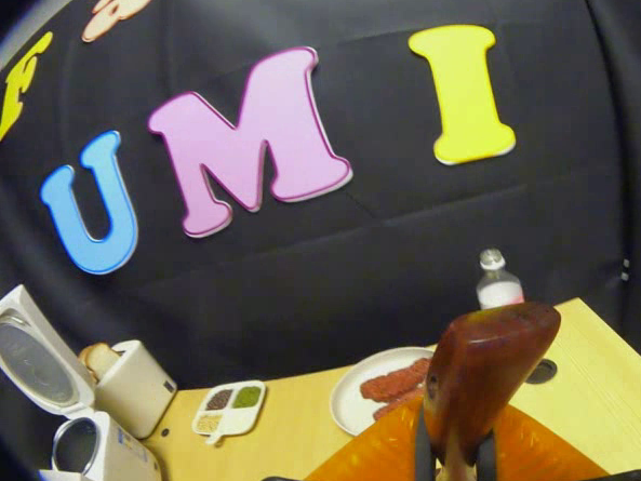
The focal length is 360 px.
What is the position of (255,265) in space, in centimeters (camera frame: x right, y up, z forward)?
(-12.9, -5.3, 66.6)

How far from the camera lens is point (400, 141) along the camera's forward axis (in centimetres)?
59.1

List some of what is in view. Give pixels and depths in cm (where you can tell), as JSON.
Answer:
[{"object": "cooker", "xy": [105, 473]}, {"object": "bottle", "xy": [499, 282], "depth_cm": 39.6}]

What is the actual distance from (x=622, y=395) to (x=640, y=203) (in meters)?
0.544

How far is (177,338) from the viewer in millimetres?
732

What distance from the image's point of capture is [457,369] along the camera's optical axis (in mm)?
71

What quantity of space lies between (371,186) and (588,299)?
0.624 meters

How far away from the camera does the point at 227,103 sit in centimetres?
58.1

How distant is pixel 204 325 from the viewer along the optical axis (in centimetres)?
71.8

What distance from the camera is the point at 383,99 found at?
575 mm

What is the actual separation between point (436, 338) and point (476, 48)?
699 millimetres

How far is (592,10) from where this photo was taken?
0.433 metres

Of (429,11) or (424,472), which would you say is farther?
(429,11)

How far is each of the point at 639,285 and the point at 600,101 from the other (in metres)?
0.538

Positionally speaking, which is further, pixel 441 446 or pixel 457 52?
pixel 457 52

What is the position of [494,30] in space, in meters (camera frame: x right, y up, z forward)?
(0.299, 0.495, 0.512)

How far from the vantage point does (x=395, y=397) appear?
45.1cm
